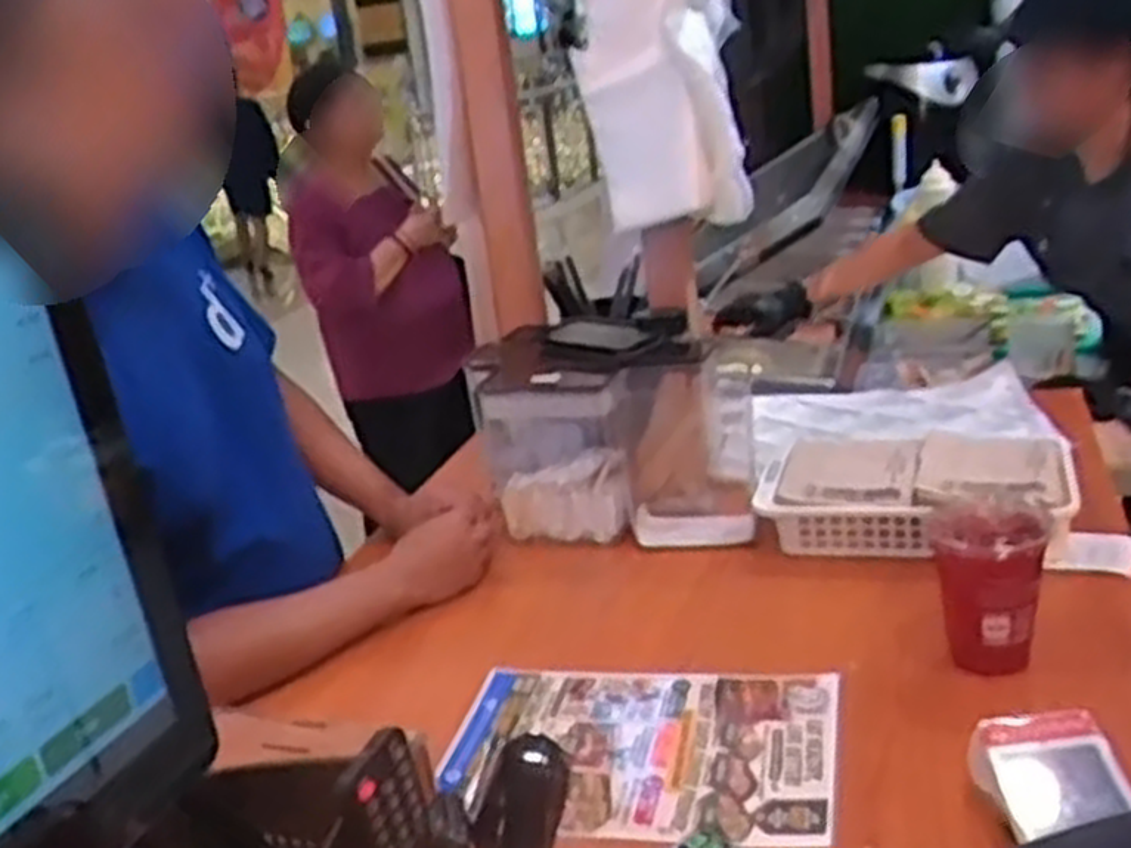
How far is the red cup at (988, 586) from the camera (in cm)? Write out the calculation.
Endpoints: (991, 497), (990, 675)
Actual span ≈ 13.8 cm
Apparent span = √((991 - 990)² + (675 - 497)²) = 178 px
Focal length ≈ 1170 px
Depth = focal length · actual span / apparent span = 1170 · 13.8 / 178 = 90.7 cm
